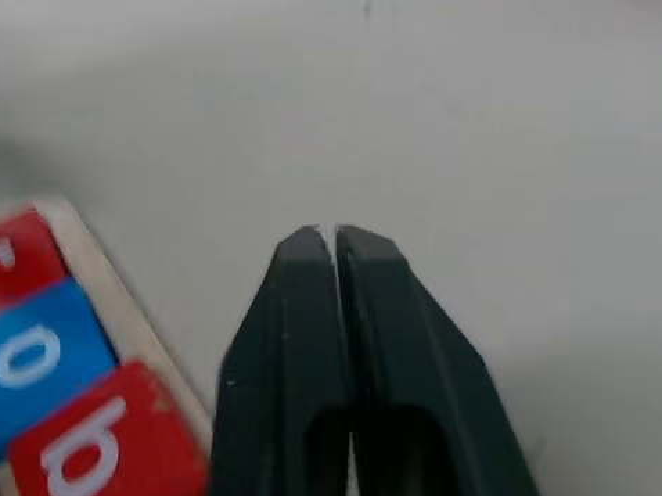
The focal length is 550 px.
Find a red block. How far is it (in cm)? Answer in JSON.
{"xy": [117, 455], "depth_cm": 10.2}
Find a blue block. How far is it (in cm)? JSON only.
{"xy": [29, 358], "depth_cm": 11.9}
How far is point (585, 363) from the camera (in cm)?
11.6
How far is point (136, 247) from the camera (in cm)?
15.0
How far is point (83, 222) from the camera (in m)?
0.157
